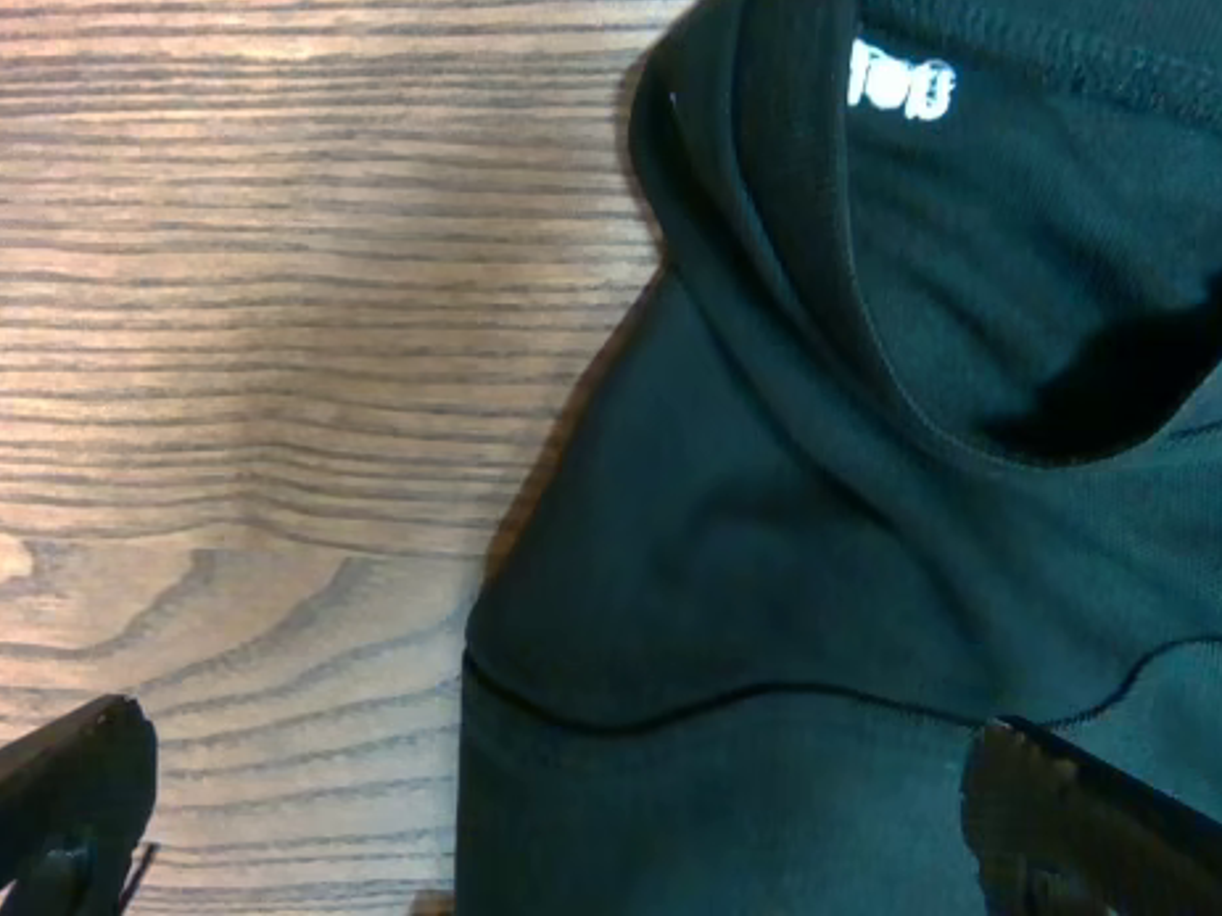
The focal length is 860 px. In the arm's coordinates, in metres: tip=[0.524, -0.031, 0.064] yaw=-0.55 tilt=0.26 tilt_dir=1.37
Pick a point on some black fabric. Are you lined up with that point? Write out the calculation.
Black fabric: at (980, 476)
Where the gripper would land: (591, 554)
Error right in the image ≈ 0.066 m
Error up in the image ≈ 0.018 m
Image right, in the arm's axes = (cos(yaw), sin(yaw)) = (cos(-0.55), sin(-0.55)) = (0.853, -0.523)
Image up, in the arm's axes = (-sin(yaw), cos(yaw)) = (0.523, 0.853)
Move = error right × image right + error up × image up = 0.066 × (0.853, -0.523) + 0.018 × (0.523, 0.853) = (0.066, -0.019) m
New position = tip + move = (0.524, -0.031) + (0.066, -0.019) = (0.590, -0.050) m
Length of the move = √(0.066² + (-0.019)²) = 0.069 m
Lined up (within 0.02 m)? 0.069 ≥ 0.02, so no
